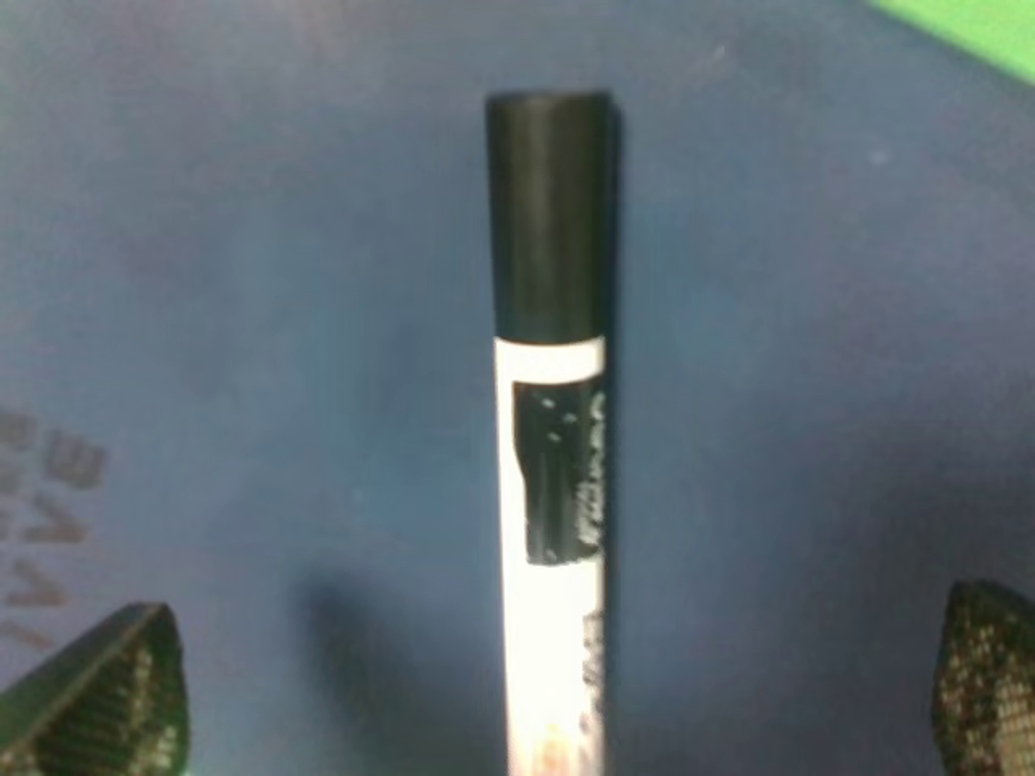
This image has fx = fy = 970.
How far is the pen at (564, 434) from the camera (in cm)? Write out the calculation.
Actual span ≈ 1.5 cm
Edges: (498, 434), (605, 434)
Span in the image = 605 - 498 = 107 px
Depth = focal length × actual span / span in the image = 970 × 1.5 / 107 = 13.6 cm
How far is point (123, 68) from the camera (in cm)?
13.6
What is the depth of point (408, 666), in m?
0.164
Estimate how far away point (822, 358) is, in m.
0.144
